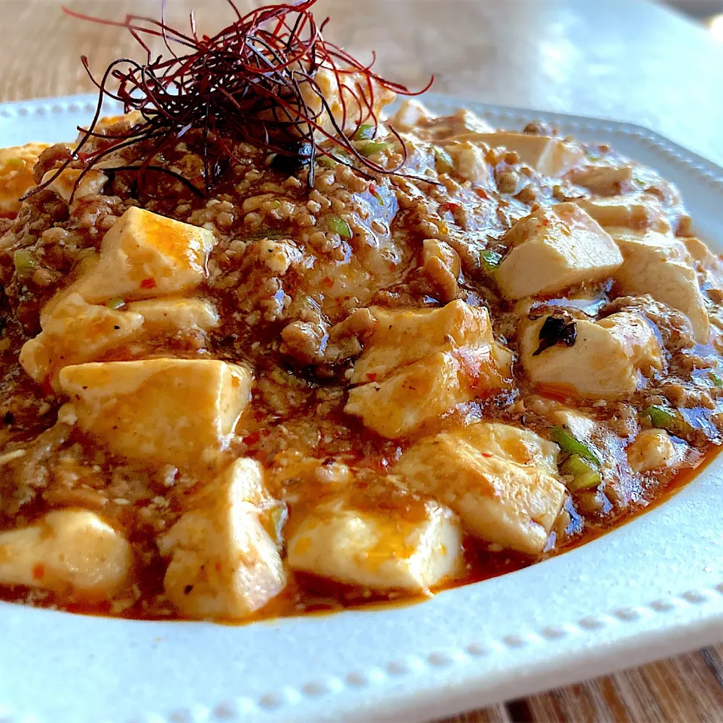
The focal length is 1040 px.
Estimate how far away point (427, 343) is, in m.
0.164
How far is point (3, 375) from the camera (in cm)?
16.9
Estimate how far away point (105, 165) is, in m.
0.185
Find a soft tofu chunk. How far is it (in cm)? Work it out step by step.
Position in the image: (159, 407)
Endpoints: (61, 388), (242, 411)
Apparent span = √((242 - 61)² + (411 - 388)²) = 182 px
Actual span ≈ 2.7 cm
Distance = focal length · actual span / apparent span = 1040 · 2.7 / 182 = 15.4 cm
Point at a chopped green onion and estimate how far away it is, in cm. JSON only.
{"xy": [572, 445], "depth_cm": 16.1}
